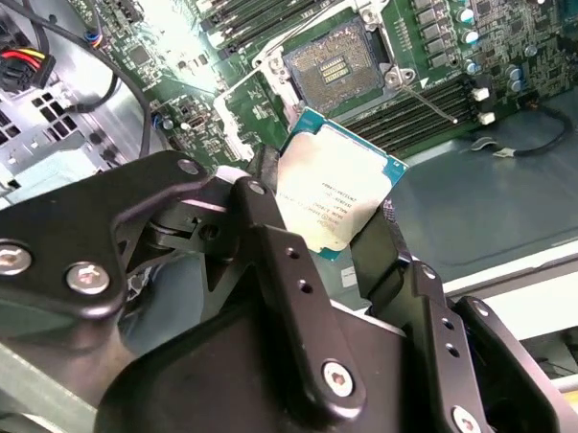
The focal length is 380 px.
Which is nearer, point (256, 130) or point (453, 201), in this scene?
point (453, 201)

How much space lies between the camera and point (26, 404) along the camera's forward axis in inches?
2.37

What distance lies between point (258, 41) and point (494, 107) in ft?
0.597

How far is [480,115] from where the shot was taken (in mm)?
276

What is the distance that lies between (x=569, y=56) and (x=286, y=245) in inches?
11.31

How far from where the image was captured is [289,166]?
0.461 ft

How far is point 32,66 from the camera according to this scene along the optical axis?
0.240 meters

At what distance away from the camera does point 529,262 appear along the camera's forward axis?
7.06 inches

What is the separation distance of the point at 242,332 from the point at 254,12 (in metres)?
0.241

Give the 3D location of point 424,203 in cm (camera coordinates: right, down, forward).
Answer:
(9.4, -0.9, 26.3)

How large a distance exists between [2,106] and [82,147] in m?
0.075

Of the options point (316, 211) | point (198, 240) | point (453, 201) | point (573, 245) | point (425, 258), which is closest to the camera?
point (198, 240)

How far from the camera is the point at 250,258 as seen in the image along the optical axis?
0.293 feet

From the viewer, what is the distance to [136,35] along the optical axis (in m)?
0.266

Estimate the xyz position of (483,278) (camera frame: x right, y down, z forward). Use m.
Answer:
(0.096, 0.030, 0.185)

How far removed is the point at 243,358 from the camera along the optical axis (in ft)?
0.215

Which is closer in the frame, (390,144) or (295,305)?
(295,305)

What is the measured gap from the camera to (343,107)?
0.289 m

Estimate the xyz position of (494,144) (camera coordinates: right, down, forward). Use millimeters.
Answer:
(151, -53, 276)

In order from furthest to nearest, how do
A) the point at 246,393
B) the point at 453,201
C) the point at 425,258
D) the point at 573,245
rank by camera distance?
1. the point at 453,201
2. the point at 425,258
3. the point at 573,245
4. the point at 246,393

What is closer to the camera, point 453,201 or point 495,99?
point 453,201

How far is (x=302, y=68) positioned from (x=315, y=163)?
0.519ft
